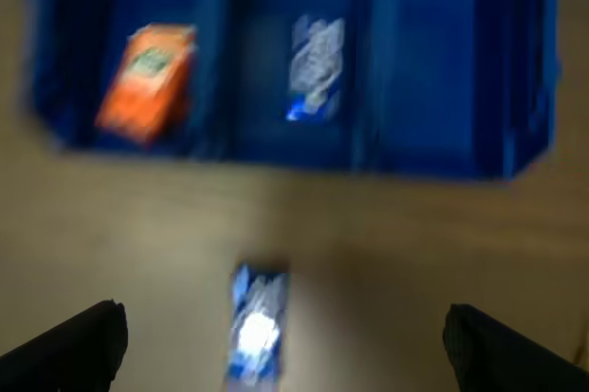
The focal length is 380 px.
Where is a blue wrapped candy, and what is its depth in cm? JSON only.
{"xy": [259, 322], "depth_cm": 25.7}
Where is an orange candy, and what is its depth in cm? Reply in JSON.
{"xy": [146, 80], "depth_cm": 24.3}
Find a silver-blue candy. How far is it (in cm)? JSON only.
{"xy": [316, 65], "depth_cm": 26.6}
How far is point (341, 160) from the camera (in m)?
0.265
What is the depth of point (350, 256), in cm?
28.7
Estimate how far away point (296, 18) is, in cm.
29.5
